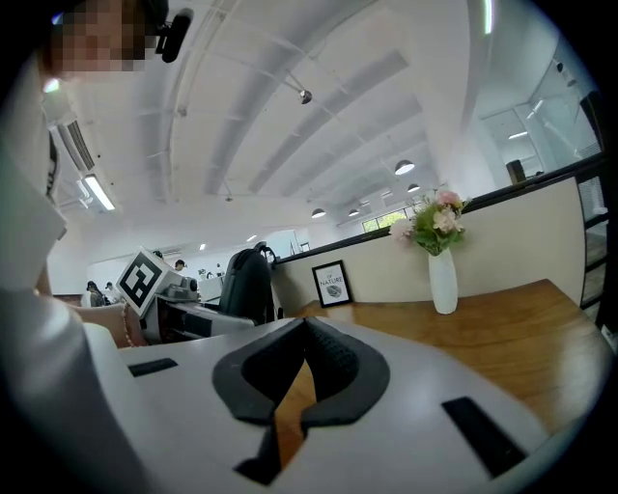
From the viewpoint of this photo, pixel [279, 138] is 293 centimetres away.
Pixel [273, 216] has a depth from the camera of 486 centimetres.
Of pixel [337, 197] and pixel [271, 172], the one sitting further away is pixel [337, 197].
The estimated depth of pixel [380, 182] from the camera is 531 centimetres.
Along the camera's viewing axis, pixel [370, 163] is 425 centimetres out.
